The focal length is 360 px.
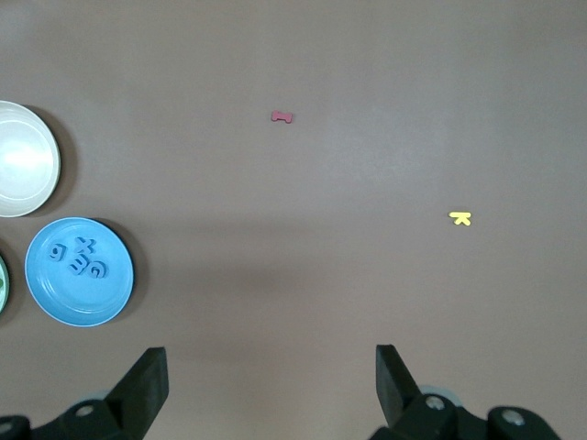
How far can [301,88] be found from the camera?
22.77 inches

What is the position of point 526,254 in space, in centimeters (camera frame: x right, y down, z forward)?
(38.2, 5.5, 58.4)

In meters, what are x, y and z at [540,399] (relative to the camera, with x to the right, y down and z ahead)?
(0.425, 0.309, 0.610)

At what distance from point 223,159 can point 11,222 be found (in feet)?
1.355

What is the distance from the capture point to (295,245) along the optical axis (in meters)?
0.609

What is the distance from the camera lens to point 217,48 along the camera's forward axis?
580 mm

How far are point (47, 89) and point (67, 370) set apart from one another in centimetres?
51.7

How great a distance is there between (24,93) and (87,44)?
0.144 metres

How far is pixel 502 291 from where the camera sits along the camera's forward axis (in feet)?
1.947

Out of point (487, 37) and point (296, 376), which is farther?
point (296, 376)

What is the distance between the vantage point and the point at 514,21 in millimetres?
544

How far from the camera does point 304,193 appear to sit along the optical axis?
598 mm

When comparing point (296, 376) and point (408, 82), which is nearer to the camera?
point (408, 82)

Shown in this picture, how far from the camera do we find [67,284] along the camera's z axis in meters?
0.640

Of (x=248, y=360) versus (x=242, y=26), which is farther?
(x=248, y=360)

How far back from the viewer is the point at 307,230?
0.605 meters

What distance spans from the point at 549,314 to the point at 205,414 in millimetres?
634
